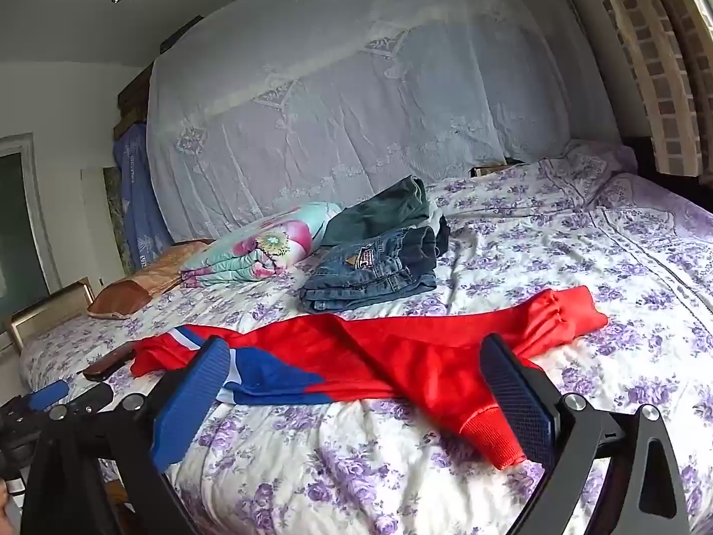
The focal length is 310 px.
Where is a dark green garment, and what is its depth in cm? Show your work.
Position in the image: (402, 205)
Edges: (324, 246), (425, 193)
Span in the image = √((425 - 324)² + (246 - 193)²) = 114 px
Actual span ≈ 25.1 cm
Depth = focal length × actual span / span in the image = 310 × 25.1 / 114 = 68.3 cm
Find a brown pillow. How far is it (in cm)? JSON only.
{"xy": [122, 298], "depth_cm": 79.9}
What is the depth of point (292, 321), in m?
0.473
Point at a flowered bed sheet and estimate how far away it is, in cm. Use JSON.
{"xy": [352, 480], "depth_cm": 17.7}
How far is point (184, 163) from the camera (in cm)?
120.0
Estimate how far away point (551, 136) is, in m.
0.772
